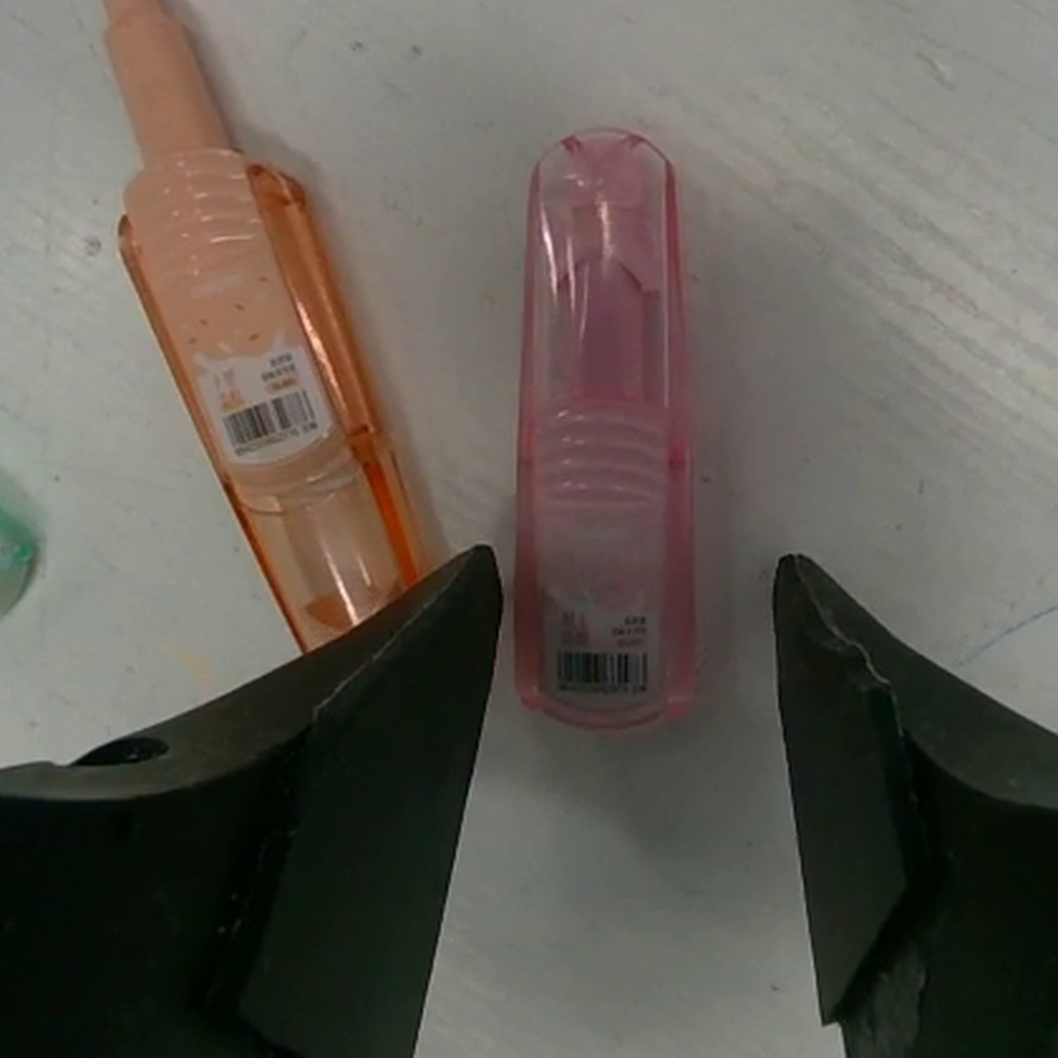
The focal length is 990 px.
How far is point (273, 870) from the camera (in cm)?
6.6
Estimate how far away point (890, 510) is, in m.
0.15
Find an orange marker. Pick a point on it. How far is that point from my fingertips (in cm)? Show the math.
Where the fingertips would meet: pixel (634, 578), depth ~ 14.9 cm
Orange marker: pixel (225, 258), depth ~ 13.7 cm
Ahead = object depth - fingertip depth = 13.7 - 14.9 = -1.2 cm
Right of the fingertips ~ -5.6 cm
Down from the fingertips ~ -4.6 cm
Total distance = sqrt(ahead**2 + right**2 + down**2) = sqrt((-1.2)**2 + (-5.6)**2 + (-4.6)**2) = 7.3 cm
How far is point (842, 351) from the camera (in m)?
0.14
